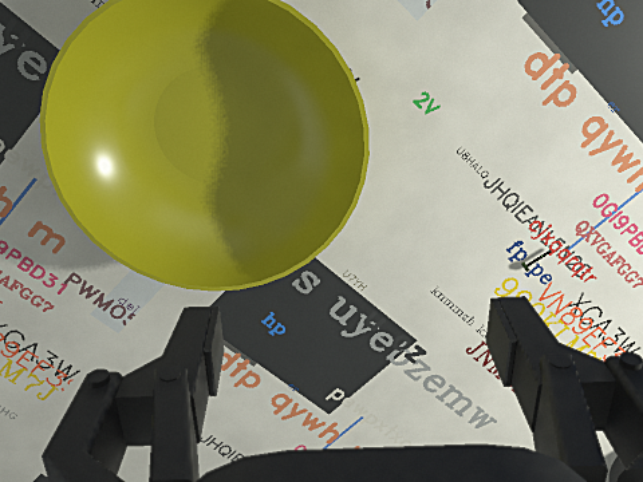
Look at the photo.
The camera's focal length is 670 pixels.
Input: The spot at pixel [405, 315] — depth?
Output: 0.498 m
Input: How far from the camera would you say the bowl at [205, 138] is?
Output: 0.428 m
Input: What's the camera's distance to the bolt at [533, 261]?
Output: 0.475 m
